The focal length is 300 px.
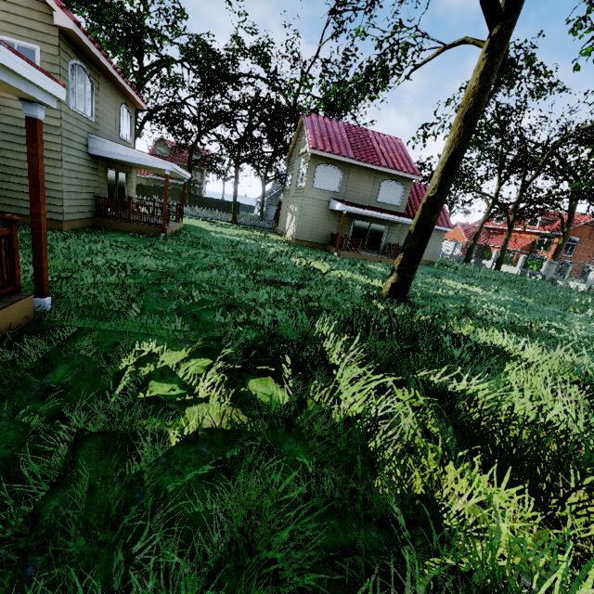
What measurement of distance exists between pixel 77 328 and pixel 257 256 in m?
8.84

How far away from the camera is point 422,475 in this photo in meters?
2.75

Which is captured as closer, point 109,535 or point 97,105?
point 109,535

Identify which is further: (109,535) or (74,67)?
(74,67)

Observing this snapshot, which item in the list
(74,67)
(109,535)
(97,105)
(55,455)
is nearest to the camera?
(109,535)

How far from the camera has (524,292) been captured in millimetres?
17984

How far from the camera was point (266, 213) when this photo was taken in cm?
4712

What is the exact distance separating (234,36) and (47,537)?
36.5 meters

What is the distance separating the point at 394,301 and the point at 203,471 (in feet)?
24.8

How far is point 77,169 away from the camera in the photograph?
11023mm

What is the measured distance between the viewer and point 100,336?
164 inches

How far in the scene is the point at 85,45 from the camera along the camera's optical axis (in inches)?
384

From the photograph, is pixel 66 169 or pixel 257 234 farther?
pixel 257 234

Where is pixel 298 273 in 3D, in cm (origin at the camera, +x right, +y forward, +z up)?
(5, 1111, 89)

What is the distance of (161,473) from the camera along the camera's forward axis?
7.69ft

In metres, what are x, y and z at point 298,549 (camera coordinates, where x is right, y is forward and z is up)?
(0.01, 2.00, -1.70)

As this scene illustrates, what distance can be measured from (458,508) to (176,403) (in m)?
2.75

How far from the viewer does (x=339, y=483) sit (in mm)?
2531

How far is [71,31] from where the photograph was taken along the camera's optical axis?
8969 mm

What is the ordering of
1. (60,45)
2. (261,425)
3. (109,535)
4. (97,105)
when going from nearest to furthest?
(109,535) < (261,425) < (60,45) < (97,105)

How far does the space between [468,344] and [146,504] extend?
19.1 ft

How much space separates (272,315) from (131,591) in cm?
486

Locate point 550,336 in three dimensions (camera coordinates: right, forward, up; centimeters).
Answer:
(754, 882, -117)
